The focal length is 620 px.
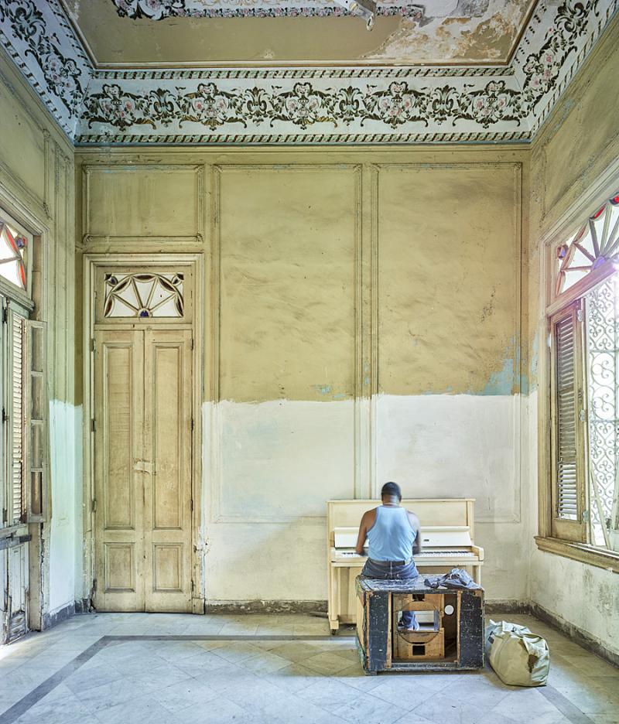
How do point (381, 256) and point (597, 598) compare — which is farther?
point (381, 256)

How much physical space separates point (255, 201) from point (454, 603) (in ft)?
12.5

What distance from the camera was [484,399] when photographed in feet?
18.5

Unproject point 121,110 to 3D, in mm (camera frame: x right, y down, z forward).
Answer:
(-1749, -2338, 5723)

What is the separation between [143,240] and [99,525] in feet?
8.65

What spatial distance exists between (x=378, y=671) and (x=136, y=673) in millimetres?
1619

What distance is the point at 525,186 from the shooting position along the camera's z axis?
5730 millimetres

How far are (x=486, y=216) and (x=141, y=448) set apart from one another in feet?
12.6

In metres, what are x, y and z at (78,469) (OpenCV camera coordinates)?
(-2.09, 0.98, 5.58)

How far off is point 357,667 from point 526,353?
3092mm

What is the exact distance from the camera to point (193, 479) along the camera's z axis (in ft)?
18.3

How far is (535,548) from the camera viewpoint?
5.39 m

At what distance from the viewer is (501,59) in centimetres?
543

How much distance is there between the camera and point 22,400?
4.96 meters

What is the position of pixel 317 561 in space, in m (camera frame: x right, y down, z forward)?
(0.07, 1.78, 5.49)

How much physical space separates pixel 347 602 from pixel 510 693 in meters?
1.63

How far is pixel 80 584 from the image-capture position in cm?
551

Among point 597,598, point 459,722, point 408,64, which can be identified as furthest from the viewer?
point 408,64

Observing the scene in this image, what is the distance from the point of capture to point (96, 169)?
228 inches

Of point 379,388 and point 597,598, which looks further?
point 379,388

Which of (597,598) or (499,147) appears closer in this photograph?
(597,598)

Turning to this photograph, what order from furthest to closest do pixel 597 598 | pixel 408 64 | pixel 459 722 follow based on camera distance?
pixel 408 64
pixel 597 598
pixel 459 722

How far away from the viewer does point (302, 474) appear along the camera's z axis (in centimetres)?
559
